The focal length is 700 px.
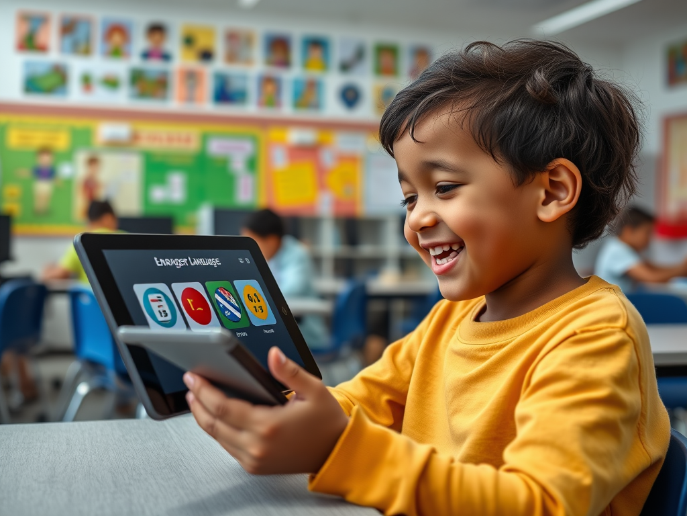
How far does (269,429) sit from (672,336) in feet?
4.62

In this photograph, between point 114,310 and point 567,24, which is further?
point 567,24

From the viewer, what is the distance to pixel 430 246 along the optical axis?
77 cm

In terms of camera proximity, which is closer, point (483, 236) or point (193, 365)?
point (193, 365)

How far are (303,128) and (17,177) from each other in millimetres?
2549

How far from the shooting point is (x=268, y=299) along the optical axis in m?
0.76

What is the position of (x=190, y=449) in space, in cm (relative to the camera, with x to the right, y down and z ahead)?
(-16, 20, 75)

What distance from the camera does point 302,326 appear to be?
11.5ft

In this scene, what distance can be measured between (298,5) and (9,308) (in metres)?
4.33

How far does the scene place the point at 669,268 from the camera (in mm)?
4555

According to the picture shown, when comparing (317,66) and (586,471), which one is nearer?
(586,471)

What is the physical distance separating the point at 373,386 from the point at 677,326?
60.8 inches

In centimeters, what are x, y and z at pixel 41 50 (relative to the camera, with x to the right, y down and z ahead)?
(-261, -179, 607)

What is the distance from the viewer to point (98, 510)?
55 centimetres

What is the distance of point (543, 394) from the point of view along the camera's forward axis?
61 centimetres

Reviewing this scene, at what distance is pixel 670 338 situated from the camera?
1.62m

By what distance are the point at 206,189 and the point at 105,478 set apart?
596 centimetres

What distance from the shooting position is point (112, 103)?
20.4 ft

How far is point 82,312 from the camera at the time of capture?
2916mm

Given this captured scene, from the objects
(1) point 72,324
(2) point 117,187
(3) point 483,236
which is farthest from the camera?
(2) point 117,187

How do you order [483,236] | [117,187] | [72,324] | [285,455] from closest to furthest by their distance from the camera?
[285,455]
[483,236]
[72,324]
[117,187]

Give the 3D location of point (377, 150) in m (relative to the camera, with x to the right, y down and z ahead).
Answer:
(0.33, -1.05, 6.86)

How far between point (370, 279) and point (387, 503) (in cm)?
527
